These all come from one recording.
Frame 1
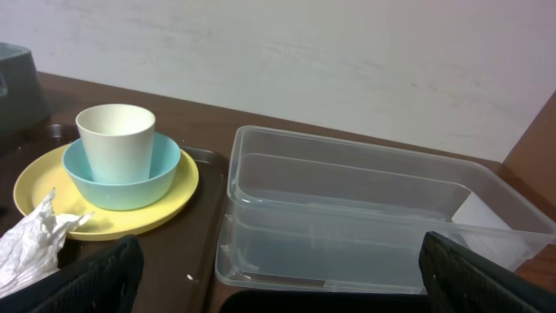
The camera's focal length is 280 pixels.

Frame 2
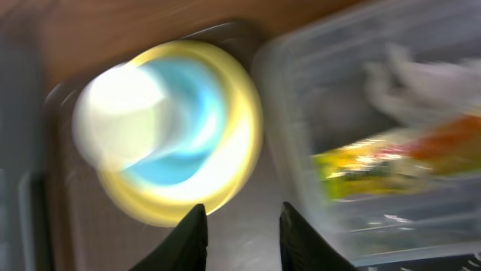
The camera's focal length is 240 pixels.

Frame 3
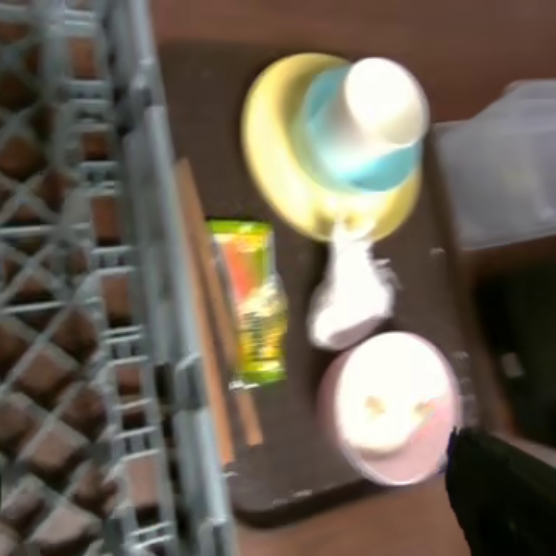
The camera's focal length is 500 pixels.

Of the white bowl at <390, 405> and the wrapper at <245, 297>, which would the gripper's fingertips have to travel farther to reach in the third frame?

The white bowl

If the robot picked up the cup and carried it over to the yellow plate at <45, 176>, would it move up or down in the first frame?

Down

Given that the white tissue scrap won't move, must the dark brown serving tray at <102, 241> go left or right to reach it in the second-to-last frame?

Right

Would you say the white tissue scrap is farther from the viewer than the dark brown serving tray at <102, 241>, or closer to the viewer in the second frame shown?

Closer

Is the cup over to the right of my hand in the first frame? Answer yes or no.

No

